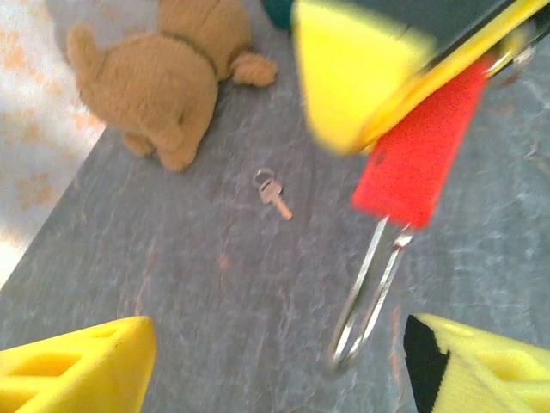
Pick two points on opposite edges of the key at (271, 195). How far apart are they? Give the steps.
Actual size ≈ 2.2 cm
Edges: (262, 199), (281, 192)
Size in the image = √((281 - 262)² + (199 - 192)²) = 20 px
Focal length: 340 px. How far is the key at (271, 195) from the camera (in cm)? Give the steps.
Distance = focal length × actual size / size in the image = 340 × 2.2 / 20 = 37.4 cm
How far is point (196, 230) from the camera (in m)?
0.37
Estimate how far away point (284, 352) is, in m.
0.28
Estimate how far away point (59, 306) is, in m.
0.42
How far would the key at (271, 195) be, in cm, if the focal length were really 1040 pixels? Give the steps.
Distance = focal length × actual size / size in the image = 1040 × 2.2 / 20 = 114.4 cm
